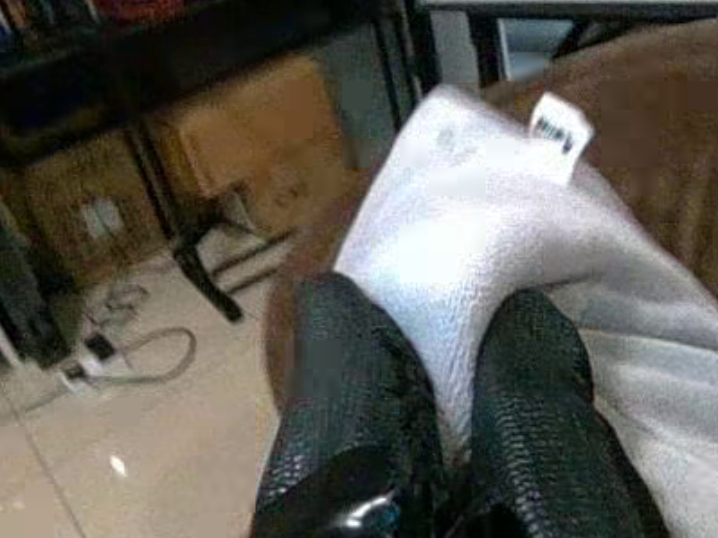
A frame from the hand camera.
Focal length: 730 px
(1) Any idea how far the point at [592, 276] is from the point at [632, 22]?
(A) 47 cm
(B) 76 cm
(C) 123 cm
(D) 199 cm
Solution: B
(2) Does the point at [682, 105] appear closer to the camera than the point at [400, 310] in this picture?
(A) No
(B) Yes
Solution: A
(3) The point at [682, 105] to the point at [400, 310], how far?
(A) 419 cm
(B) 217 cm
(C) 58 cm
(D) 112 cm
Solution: C
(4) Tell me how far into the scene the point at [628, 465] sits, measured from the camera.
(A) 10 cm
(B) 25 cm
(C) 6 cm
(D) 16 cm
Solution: C
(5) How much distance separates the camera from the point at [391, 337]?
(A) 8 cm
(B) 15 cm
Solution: A
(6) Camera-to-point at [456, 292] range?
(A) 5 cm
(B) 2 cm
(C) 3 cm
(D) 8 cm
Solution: D
